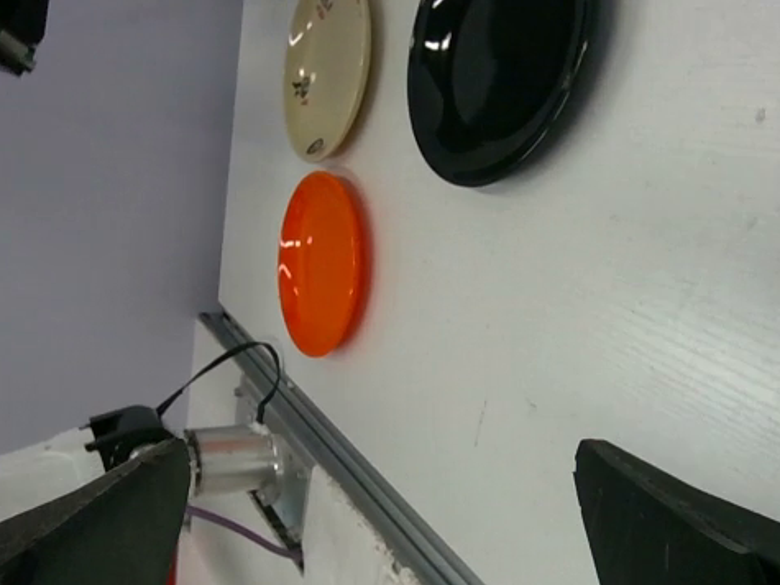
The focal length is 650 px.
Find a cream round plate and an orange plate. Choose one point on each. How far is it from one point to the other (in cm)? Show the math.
Cream round plate: pixel (330, 35), depth: about 51.7 cm
Orange plate: pixel (322, 258), depth: about 53.8 cm
Gap in the image plane: about 17.8 cm
Depth gap = 53.8 - 51.7 = 2.1 cm
Distance = sqrt(gap in the image plane^2 + depth gap^2) = sqrt(17.8^2 + 2.1^2) = 17.9 cm
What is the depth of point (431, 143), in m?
0.385
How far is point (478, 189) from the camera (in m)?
0.373
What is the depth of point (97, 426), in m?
0.572
